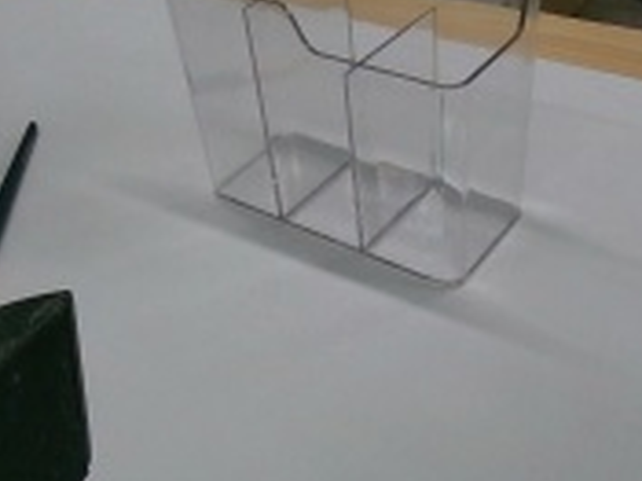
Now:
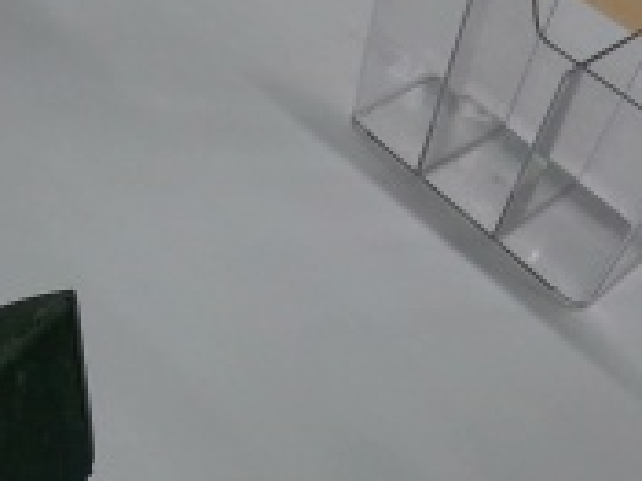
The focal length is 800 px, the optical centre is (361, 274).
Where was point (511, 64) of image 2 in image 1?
[303, 85]
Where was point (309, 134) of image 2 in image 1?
[178, 217]
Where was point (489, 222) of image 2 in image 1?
[353, 238]
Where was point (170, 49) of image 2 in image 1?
[40, 186]
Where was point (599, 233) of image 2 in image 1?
[436, 207]
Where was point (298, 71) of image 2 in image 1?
[161, 169]
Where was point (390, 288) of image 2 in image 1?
[271, 323]
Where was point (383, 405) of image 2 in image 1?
[279, 426]
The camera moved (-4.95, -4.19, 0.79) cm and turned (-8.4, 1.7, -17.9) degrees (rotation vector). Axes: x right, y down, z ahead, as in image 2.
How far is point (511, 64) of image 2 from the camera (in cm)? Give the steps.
Same point in image 1: (303, 85)
Lens distortion: small
Without the rotation = (303, 85) rotated by (8.4, -1.7, 17.9) degrees = (359, -56)
Disparity in x = 359 - 511 = -152 px
Pixels from centre = 359 - 361 = -2 px
Depth = (focal length * move right - pixels from centre * move ahead) / disparity = (800 * (-4.95) - (-2) * 0.79) / (-152) = (-3960 - (-1.58)) / (-152) = -3958.42 / (-152) = 26.0 cm
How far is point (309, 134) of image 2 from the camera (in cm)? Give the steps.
Same point in image 1: (178, 217)
Lens distortion: small
Without the rotation = (178, 217) rotated by (8.4, -1.7, 17.9) degrees = (194, 38)
Disparity in x = 194 - 309 = -115 px
Pixels from centre = 194 - 361 = -167 px
Depth = (focal length * move right - pixels from centre * move ahead) / disparity = (800 * (-4.95) - (-167) * 0.79) / (-115) = (-3960 - (-131.93)) / (-115) = -3828.07 / (-115) = 33.3 cm
